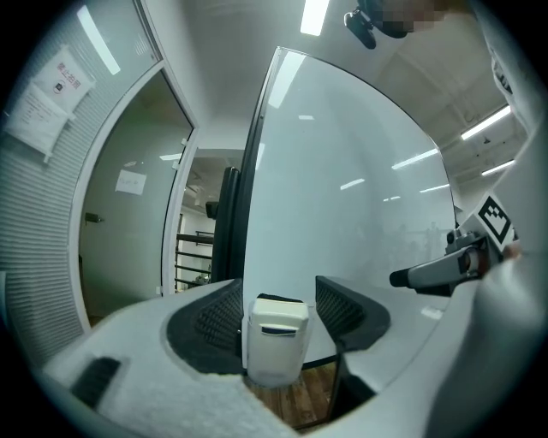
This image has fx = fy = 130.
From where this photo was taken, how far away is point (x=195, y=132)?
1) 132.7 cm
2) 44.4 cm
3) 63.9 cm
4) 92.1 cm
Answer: 1
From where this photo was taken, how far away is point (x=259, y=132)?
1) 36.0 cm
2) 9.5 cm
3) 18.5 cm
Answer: 3
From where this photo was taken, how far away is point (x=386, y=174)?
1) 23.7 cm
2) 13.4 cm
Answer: 1
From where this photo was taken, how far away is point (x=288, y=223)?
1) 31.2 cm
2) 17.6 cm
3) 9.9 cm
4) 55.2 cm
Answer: 2
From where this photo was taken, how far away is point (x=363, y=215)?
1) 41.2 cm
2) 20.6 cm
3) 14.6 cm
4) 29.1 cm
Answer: 2
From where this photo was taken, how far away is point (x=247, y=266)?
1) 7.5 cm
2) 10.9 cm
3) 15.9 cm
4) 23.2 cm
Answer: 3
